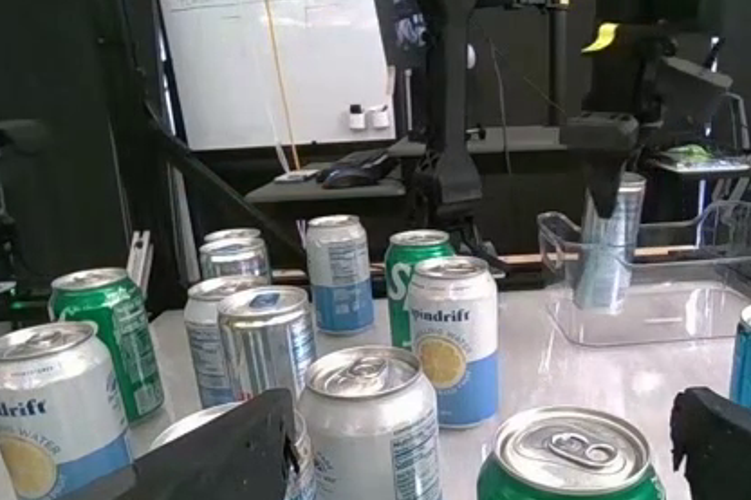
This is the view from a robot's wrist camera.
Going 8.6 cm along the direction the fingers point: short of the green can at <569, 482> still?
No.

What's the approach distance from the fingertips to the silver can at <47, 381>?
Around 18.4 cm.

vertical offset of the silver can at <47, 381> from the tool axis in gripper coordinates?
Down by 8.9 cm.

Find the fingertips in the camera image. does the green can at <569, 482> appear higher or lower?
Lower.

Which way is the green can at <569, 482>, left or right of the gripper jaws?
Right.

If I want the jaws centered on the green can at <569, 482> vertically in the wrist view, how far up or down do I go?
Down by 5.9 cm.

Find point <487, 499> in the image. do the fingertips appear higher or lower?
Higher.

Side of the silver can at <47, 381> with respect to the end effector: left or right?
Left.

